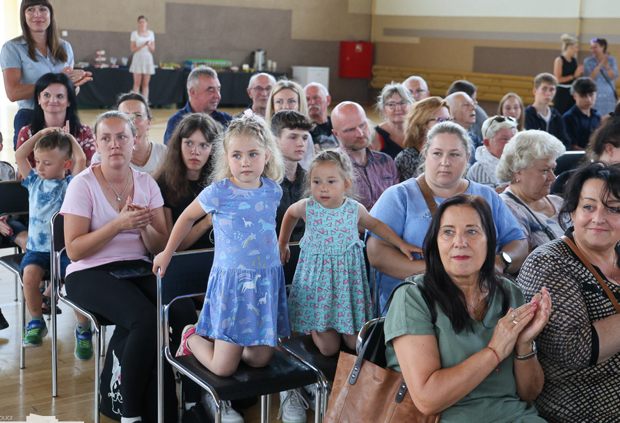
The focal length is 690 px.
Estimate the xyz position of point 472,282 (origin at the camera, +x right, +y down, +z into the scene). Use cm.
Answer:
(45, 20, 193)

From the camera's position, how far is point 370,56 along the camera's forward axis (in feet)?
56.7

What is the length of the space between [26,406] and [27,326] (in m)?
0.82

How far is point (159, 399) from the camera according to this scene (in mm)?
2573

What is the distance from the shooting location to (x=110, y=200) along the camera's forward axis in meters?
3.09

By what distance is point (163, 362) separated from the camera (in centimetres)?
264

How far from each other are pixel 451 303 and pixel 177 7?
14.1 metres

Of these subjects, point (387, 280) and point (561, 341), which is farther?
point (387, 280)

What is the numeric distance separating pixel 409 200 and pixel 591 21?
11.7 metres

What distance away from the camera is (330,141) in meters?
4.57

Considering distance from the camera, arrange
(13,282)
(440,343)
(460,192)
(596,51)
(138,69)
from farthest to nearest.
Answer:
(138,69), (596,51), (13,282), (460,192), (440,343)

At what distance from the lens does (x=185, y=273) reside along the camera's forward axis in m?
2.58

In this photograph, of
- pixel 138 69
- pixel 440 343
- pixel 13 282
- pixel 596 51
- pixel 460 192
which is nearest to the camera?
pixel 440 343

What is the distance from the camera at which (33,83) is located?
475 centimetres

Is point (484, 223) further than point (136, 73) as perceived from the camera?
No

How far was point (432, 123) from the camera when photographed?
4.13m

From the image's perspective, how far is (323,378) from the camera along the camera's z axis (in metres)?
2.44

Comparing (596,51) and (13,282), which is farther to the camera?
(596,51)

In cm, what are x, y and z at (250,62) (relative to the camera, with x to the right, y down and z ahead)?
(-138, -342, 1600)

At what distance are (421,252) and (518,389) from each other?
2.68 ft

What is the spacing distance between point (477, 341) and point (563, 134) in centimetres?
569

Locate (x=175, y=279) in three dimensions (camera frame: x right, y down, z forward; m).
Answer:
(-0.50, 0.25, 2.57)

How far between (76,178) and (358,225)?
1.26 meters
